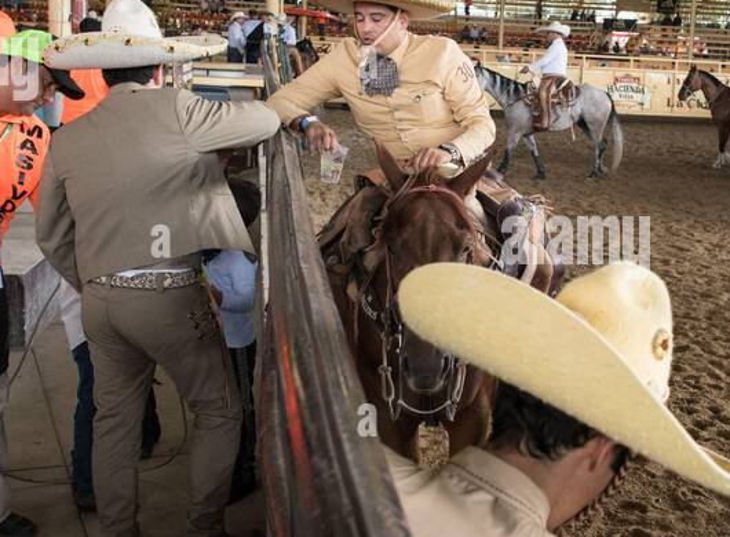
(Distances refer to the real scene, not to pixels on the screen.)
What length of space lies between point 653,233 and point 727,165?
23.6 feet

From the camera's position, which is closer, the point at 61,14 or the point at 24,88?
the point at 24,88

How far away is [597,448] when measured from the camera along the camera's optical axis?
153 centimetres

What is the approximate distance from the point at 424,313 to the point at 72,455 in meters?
3.61

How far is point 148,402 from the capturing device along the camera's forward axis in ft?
16.5

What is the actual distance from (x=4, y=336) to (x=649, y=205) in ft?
34.4

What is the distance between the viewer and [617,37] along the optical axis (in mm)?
33014

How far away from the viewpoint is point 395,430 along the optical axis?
4724mm

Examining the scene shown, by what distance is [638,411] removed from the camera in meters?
1.40

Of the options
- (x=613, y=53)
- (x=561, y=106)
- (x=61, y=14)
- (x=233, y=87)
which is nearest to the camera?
(x=61, y=14)

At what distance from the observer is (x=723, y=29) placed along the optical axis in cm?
4146

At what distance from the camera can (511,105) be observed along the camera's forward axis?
1695cm

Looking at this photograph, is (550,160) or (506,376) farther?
(550,160)

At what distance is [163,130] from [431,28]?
3309cm

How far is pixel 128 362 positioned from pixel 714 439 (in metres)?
3.19

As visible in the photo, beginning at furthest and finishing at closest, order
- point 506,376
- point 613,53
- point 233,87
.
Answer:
point 613,53, point 233,87, point 506,376

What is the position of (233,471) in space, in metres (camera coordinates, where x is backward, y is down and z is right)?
(-4.37, 0.75, -0.47)

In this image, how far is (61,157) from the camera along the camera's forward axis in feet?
13.3

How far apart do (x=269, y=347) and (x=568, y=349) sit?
72.2 inches

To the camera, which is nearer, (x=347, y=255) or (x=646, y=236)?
(x=347, y=255)

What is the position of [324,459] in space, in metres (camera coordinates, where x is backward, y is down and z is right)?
(-1.47, 0.24, -0.05)

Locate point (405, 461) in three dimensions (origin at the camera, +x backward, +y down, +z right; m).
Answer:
(-1.74, 0.29, 0.06)

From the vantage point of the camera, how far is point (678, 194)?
1490 centimetres
